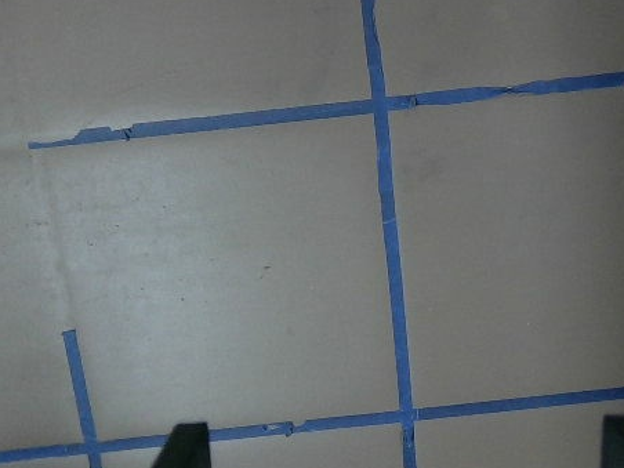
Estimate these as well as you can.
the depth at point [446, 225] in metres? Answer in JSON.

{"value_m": 0.465}

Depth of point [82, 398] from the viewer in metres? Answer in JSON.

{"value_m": 0.512}

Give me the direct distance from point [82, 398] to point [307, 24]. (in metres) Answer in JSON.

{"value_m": 0.330}

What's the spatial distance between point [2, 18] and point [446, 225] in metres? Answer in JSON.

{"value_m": 0.342}

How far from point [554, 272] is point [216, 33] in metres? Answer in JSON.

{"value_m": 0.300}

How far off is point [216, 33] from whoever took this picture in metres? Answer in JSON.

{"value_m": 0.440}

